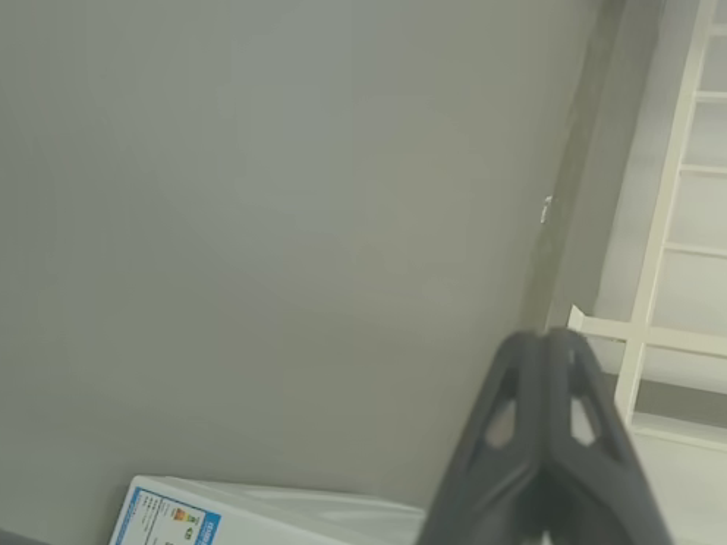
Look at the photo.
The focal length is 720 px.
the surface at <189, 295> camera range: 29.1 inches
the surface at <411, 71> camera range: 36.7 inches
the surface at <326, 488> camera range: 35.9 inches
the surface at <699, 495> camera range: 44.6 inches
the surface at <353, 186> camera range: 34.9 inches
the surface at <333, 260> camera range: 34.6 inches
